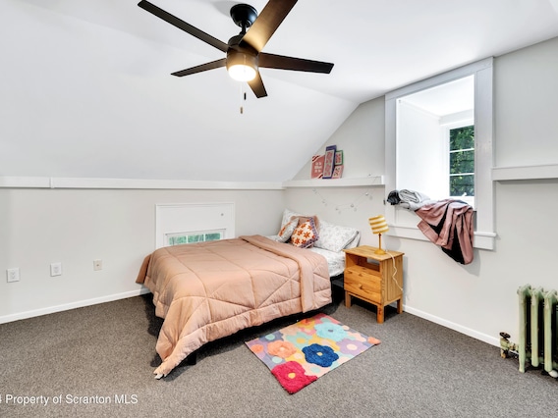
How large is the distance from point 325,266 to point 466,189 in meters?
1.67

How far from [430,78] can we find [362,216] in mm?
1519

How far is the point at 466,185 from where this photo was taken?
2.81m

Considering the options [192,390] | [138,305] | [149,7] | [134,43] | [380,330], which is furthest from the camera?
[138,305]

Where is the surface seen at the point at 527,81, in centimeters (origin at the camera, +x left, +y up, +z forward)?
(-183, 94, 199)

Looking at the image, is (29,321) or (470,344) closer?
(470,344)

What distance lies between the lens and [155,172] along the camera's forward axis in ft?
10.6

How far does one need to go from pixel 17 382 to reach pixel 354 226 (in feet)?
10.3

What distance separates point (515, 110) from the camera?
2047 mm

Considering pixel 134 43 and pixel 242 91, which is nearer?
pixel 134 43

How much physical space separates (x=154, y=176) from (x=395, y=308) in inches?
122

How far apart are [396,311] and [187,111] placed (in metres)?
2.92

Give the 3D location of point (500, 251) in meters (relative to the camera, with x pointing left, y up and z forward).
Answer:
(-1.74, -0.34, 2.13)

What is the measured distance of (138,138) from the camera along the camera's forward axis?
9.13ft

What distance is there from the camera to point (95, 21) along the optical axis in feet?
5.93

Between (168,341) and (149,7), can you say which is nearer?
(149,7)

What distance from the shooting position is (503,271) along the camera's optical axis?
2111 mm

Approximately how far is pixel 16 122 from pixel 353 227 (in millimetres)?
3349

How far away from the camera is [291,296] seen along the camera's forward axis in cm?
240

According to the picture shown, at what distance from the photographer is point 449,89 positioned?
2.56m

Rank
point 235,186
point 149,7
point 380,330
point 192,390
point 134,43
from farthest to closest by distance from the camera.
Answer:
point 235,186, point 380,330, point 134,43, point 192,390, point 149,7

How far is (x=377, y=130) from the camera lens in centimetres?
304

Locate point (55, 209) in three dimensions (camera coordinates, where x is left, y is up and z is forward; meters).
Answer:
(2.26, -0.01, 2.78)
